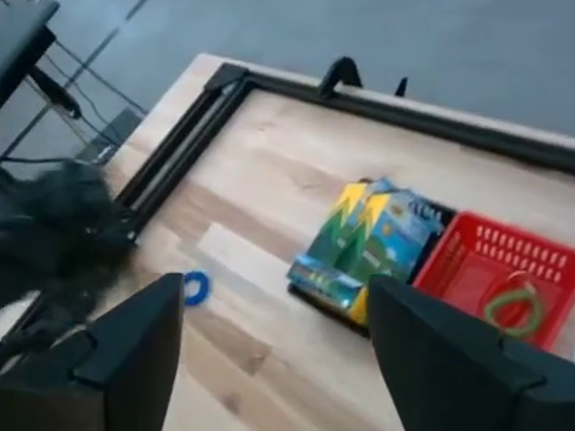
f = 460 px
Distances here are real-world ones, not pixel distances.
pixel (356,36) to pixel (172,330) dist:
211.5cm
more remote of pixel (17,354) and pixel (172,330):
pixel (17,354)
depth at pixel (227,418):
49.7cm
farther object (pixel (36,347) | pixel (392,352)):
pixel (36,347)
